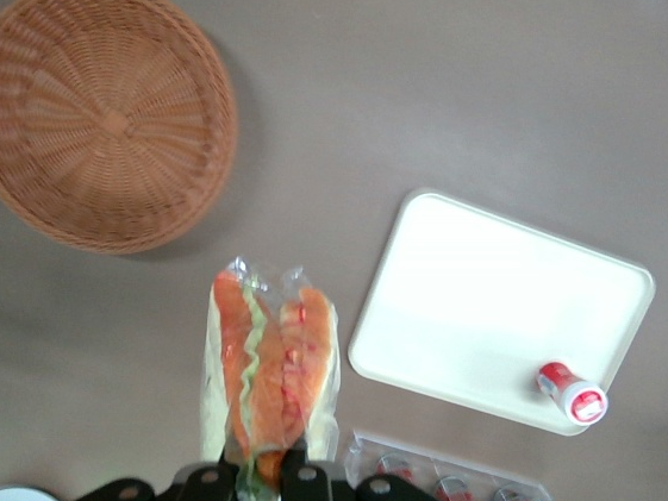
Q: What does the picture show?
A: A gripper holds a wrapped sandwich over a grey surface with a round wicker basket, a white tray with a small red and white bottle on it, and a clear container at the bottom edge.
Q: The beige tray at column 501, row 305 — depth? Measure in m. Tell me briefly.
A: It's roughly 0.632 m from the lens.
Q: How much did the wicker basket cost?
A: I can't tell the basket's price from the photo.
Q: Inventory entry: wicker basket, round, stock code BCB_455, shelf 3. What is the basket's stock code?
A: BCB_455
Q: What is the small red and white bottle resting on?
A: The white tray
